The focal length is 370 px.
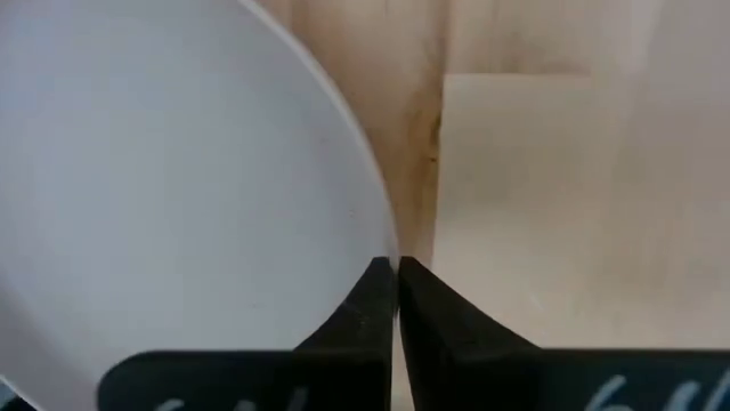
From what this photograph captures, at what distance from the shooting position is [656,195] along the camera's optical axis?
9.2 cm

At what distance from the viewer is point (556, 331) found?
11.9 centimetres

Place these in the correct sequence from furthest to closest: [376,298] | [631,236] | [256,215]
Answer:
[256,215]
[631,236]
[376,298]

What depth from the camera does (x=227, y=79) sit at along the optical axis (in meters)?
0.113

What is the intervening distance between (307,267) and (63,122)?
0.103 m

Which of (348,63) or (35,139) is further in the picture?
(35,139)

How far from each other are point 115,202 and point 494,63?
0.142 metres

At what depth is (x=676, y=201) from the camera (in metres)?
0.091

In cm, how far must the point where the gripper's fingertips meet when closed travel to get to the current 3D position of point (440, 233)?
1.9

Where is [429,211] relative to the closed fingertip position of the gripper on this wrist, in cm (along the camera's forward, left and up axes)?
(0.6, -1.0, 1.7)

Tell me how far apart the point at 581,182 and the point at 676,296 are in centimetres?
4.3

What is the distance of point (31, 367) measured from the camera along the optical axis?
0.165 metres

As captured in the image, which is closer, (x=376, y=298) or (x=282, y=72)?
(x=376, y=298)

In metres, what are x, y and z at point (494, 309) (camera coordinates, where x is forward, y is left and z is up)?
(0.123, -0.044, -0.034)

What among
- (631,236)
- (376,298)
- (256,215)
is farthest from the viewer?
(256,215)

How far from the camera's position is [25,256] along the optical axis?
0.159 m

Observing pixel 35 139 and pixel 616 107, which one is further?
pixel 35 139

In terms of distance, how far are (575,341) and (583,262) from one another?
0.099 feet

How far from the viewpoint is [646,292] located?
0.339 feet

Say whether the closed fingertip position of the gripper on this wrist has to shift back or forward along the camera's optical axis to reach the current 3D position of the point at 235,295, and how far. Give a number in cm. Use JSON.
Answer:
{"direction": "forward", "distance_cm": 3.3}

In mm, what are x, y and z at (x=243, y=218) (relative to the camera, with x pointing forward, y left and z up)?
(131, 42, -4)

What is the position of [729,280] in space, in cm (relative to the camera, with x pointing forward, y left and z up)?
(9.5, -9.5, -1.9)

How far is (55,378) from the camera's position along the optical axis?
16.8 cm

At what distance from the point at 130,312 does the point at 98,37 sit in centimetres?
10.9

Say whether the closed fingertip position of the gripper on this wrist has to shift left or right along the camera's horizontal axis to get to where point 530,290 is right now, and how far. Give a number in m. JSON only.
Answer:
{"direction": "right", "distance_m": 0.042}

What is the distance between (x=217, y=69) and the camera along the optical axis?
0.113 meters

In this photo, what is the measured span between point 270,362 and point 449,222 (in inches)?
3.49
